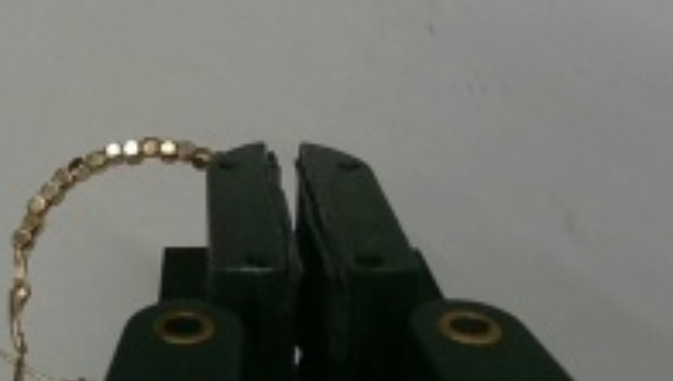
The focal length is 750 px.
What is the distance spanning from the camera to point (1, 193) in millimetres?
164

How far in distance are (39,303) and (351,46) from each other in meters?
0.10

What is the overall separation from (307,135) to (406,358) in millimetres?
108

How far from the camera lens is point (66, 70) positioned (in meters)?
0.18

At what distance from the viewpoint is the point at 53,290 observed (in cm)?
15.4

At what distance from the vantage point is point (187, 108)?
0.18 meters

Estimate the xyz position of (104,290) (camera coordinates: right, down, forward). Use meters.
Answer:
(-0.049, 0.021, 0.154)

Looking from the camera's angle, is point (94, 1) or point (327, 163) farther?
point (94, 1)

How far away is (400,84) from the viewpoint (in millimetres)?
183

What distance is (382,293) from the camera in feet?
0.25

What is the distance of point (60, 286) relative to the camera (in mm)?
154

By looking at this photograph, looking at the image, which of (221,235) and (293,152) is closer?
(221,235)

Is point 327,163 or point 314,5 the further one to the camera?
point 314,5

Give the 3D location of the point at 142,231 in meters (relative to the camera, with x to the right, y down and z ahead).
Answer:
(-0.043, 0.009, 0.161)

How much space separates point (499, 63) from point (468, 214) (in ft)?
0.14

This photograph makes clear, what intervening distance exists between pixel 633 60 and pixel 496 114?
0.122 feet

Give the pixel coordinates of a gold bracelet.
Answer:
[77, 173]

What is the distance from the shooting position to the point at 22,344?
0.14 m
